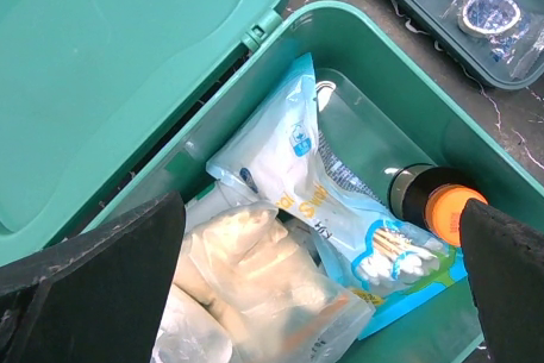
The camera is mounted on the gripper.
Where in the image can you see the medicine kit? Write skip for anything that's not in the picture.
(95,36)
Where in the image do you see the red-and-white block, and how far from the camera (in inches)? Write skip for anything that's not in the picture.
skip
